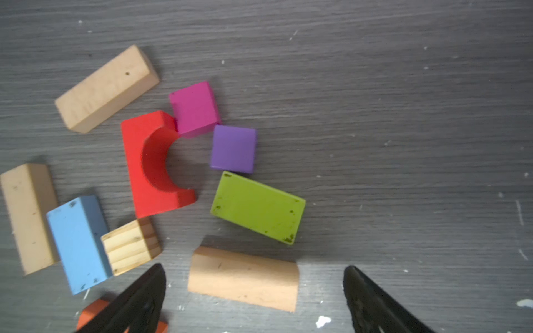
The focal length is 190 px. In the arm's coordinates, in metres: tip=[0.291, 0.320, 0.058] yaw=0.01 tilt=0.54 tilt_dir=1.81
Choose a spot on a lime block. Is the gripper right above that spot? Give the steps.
Lime block: at (258, 210)
Spot straight below the gripper: (262, 242)
Offset right in the image ≈ -0.001 m
Offset up in the image ≈ 0.024 m
Image right, in the arm's axes = (cos(yaw), sin(yaw)) = (cos(0.01), sin(0.01)) = (1.000, 0.010)
Image up, in the arm's axes = (-sin(yaw), cos(yaw)) = (-0.010, 1.000)
Move = offset right * image right + offset up * image up = -0.001 * (1.000, 0.010) + 0.024 * (-0.010, 1.000) = (-0.001, 0.024) m
Goal = tip + move = (0.291, 0.320) + (-0.001, 0.024) = (0.290, 0.344) m
Distance to move = sqrt((-0.001)^2 + 0.024^2) = 0.024 m
Lined up (within 0.02 m)? 0.024 >= 0.02, so no
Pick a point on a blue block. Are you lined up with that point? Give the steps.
Blue block: at (78, 242)
Spot straight below the gripper: (262, 242)
Offset right in the image ≈ -0.133 m
Offset up in the image ≈ 0.001 m
Image right, in the arm's axes = (cos(yaw), sin(yaw)) = (cos(0.01), sin(0.01)) = (1.000, 0.010)
Image up, in the arm's axes = (-sin(yaw), cos(yaw)) = (-0.010, 1.000)
Move = offset right * image right + offset up * image up = -0.133 * (1.000, 0.010) + 0.001 * (-0.010, 1.000) = (-0.133, 0.000) m
Goal = tip + move = (0.291, 0.320) + (-0.133, 0.000) = (0.158, 0.320) m
Distance to move = sqrt((-0.133)^2 + 0.000^2) = 0.133 m
Lined up (within 0.02 m)? 0.133 >= 0.02, so no
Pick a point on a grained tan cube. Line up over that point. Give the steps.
Grained tan cube: at (131, 245)
Spot straight below the gripper: (262, 242)
Offset right in the image ≈ -0.092 m
Offset up in the image ≈ 0.000 m
Image right, in the arm's axes = (cos(yaw), sin(yaw)) = (cos(0.01), sin(0.01)) = (1.000, 0.010)
Image up, in the arm's axes = (-sin(yaw), cos(yaw)) = (-0.010, 1.000)
Move = offset right * image right + offset up * image up = -0.092 * (1.000, 0.010) + 0.000 * (-0.010, 1.000) = (-0.092, -0.001) m
Goal = tip + move = (0.291, 0.320) + (-0.092, -0.001) = (0.199, 0.319) m
Distance to move = sqrt((-0.092)^2 + (-0.001)^2) = 0.092 m
Lined up to begin with (within 0.02 m)? 0.092 >= 0.02, so no
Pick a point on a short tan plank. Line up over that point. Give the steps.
Short tan plank: at (243, 278)
Spot straight below the gripper: (262, 242)
Offset right in the image ≈ -0.011 m
Offset up in the image ≈ -0.019 m
Image right, in the arm's axes = (cos(yaw), sin(yaw)) = (cos(0.01), sin(0.01)) = (1.000, 0.010)
Image up, in the arm's axes = (-sin(yaw), cos(yaw)) = (-0.010, 1.000)
Move = offset right * image right + offset up * image up = -0.011 * (1.000, 0.010) + (-0.019) * (-0.010, 1.000) = (-0.011, -0.019) m
Goal = tip + move = (0.291, 0.320) + (-0.011, -0.019) = (0.280, 0.301) m
Distance to move = sqrt((-0.011)^2 + (-0.019)^2) = 0.022 m
Lined up to begin with (within 0.02 m)? 0.022 >= 0.02, so no
